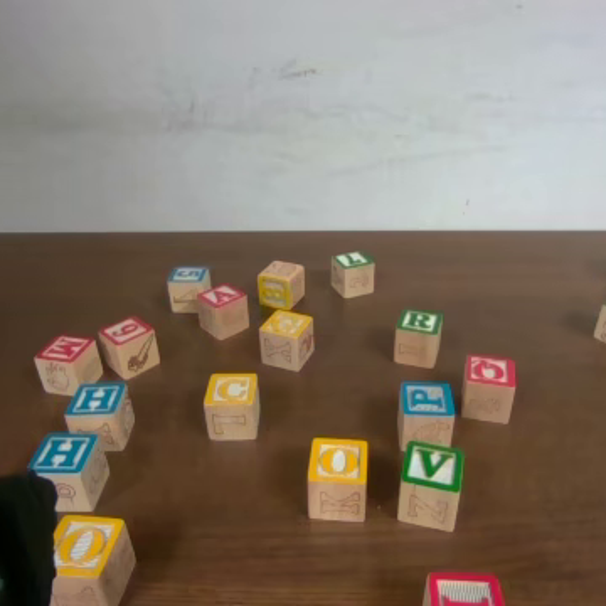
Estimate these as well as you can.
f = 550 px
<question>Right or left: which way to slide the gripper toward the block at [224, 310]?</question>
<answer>left</answer>
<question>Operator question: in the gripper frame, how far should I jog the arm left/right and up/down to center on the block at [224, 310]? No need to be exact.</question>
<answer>left: 8 cm, down: 12 cm</answer>
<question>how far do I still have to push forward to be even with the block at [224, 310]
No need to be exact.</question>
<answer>31 cm</answer>
